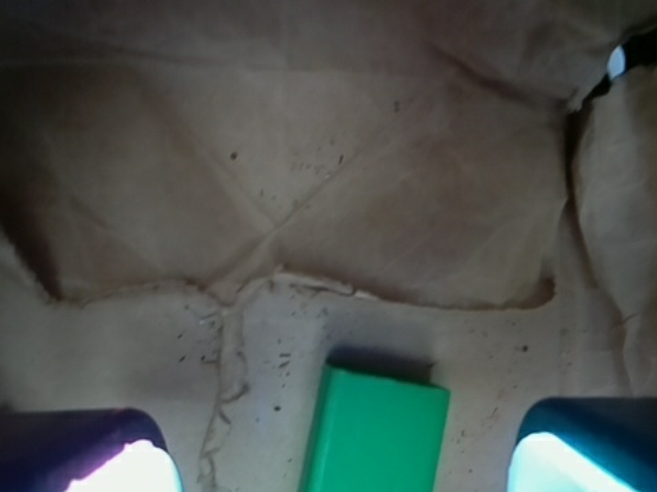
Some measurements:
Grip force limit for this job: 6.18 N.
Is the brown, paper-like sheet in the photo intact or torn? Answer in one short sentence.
The brown sheet is torn.

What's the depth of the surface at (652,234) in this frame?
about 4.2 in

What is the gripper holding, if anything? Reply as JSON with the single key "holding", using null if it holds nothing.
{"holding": null}

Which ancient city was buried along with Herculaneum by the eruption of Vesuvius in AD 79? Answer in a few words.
Pompeii

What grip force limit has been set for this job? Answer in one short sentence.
The grip force limit is 6.18 N.

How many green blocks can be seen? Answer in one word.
One

